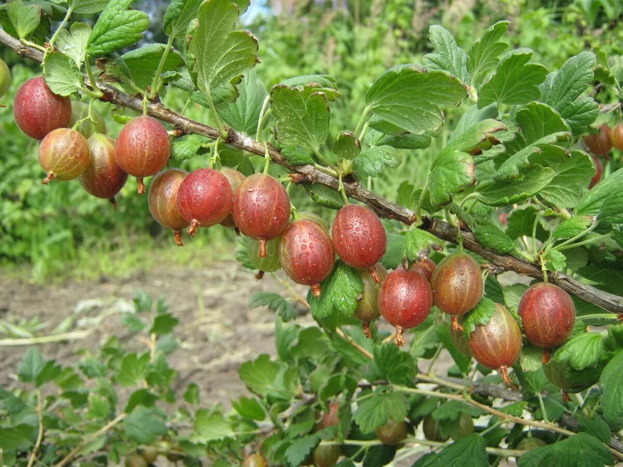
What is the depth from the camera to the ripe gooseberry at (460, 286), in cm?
24.3
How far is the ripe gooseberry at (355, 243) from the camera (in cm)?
23.9
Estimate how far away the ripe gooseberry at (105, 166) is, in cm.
26.3
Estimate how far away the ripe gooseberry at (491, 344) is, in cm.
24.7
